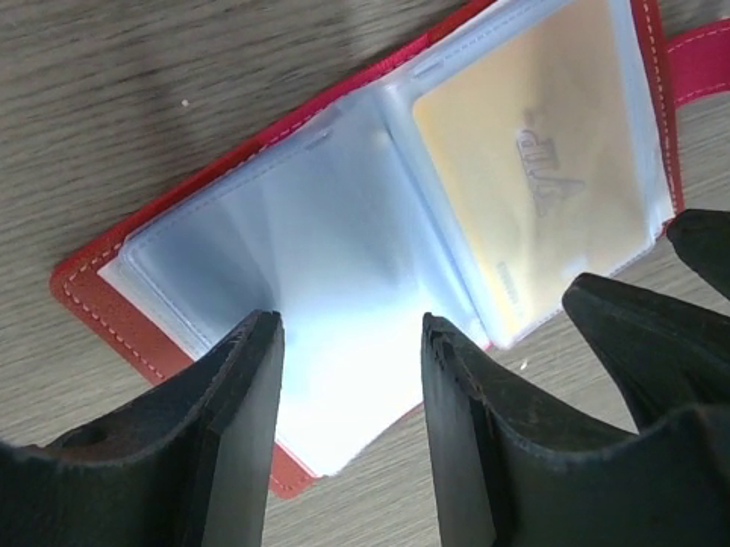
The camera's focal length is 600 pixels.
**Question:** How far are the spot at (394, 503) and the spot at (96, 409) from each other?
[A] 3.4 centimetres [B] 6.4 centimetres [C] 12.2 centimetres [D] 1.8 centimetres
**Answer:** [C]

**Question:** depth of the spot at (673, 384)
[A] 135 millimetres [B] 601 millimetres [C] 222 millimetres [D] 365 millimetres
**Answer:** [A]

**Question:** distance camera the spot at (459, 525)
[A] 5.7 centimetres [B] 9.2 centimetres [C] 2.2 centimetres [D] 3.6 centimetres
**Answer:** [B]

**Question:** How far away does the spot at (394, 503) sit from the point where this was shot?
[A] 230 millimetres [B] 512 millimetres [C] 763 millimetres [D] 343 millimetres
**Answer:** [A]

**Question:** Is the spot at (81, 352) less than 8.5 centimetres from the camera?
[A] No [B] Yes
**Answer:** [A]

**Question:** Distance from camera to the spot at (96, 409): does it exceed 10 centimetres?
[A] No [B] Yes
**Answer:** [B]

